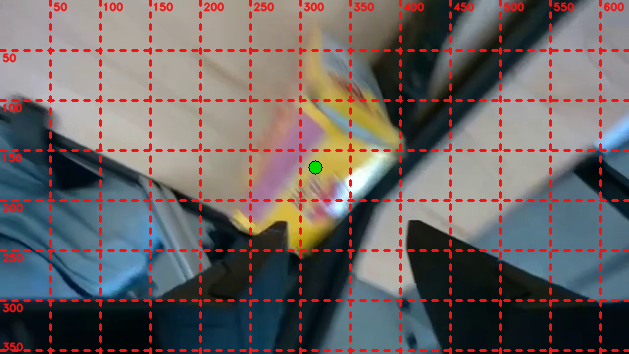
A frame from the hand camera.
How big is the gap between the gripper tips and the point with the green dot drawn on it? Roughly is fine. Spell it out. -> Three centimetres.
